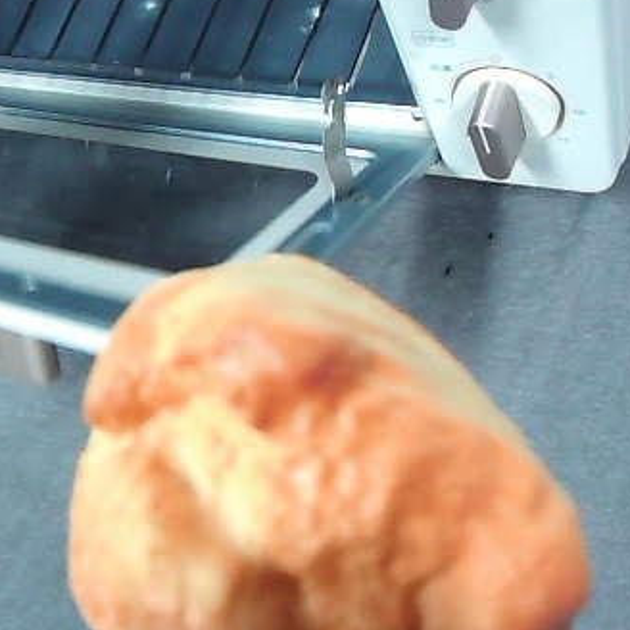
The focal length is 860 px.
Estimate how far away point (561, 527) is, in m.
0.08
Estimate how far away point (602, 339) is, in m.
0.33
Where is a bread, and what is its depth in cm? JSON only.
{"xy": [300, 502], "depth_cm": 7.6}
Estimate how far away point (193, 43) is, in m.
0.44
